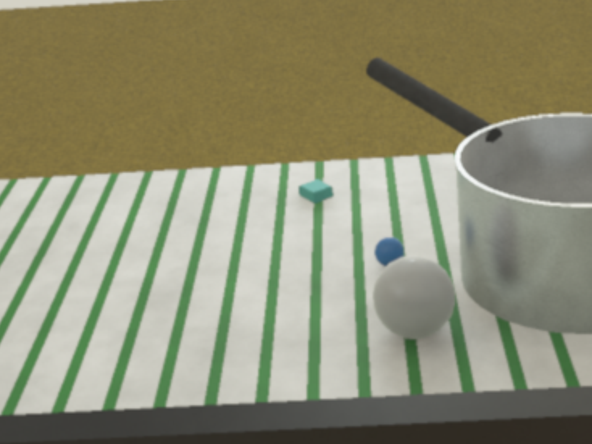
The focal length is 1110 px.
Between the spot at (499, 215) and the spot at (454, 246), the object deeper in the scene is the spot at (454, 246).
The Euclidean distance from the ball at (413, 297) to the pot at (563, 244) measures 12.4 cm.
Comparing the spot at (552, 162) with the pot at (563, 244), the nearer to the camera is the pot at (563, 244).
